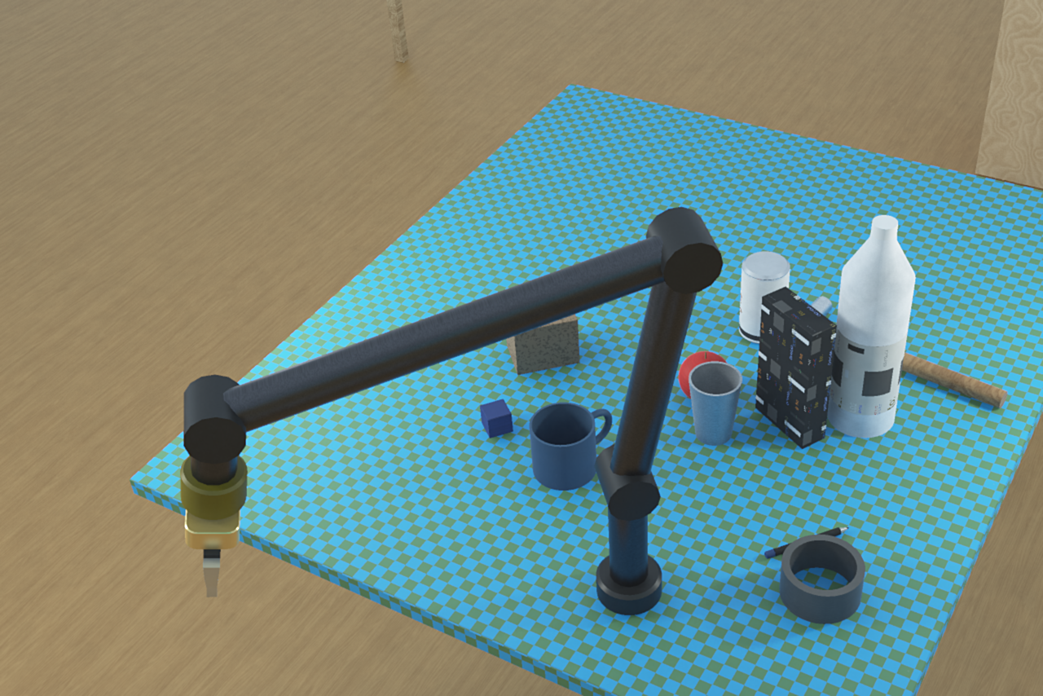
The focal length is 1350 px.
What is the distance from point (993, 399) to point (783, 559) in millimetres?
436

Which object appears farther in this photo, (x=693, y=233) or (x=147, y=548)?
(x=147, y=548)

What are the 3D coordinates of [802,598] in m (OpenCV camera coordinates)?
(0.318, 0.284, 1.533)

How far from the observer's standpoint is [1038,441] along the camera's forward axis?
10.019 ft

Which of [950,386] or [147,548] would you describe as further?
[147,548]

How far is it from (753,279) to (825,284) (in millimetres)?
219

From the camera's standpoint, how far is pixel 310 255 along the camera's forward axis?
381.2cm

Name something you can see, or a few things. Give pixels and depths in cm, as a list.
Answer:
- cup (715, 401): 172.3 cm

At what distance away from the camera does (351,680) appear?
8.729 ft

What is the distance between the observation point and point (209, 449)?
1.279 meters

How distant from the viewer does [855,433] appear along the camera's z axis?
177.7 cm

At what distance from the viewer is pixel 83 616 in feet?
9.290

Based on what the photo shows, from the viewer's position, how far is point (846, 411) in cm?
176.3

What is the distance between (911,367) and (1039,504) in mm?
1238

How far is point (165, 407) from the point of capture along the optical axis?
334.0 centimetres

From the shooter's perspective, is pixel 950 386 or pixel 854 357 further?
pixel 950 386

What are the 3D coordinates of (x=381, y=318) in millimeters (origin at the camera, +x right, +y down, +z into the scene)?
(-211, -45, 2046)

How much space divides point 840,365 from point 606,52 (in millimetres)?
3103
